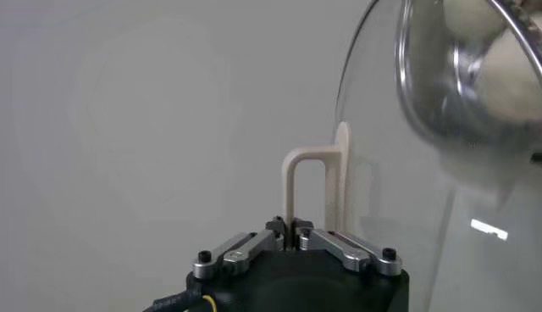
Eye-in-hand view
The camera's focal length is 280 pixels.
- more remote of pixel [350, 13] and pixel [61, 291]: pixel [61, 291]
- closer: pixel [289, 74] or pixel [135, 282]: pixel [289, 74]
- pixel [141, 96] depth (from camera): 511 millimeters
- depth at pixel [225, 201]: 542 millimeters
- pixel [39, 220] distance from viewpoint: 568 millimeters
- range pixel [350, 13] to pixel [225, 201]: 408 millimeters
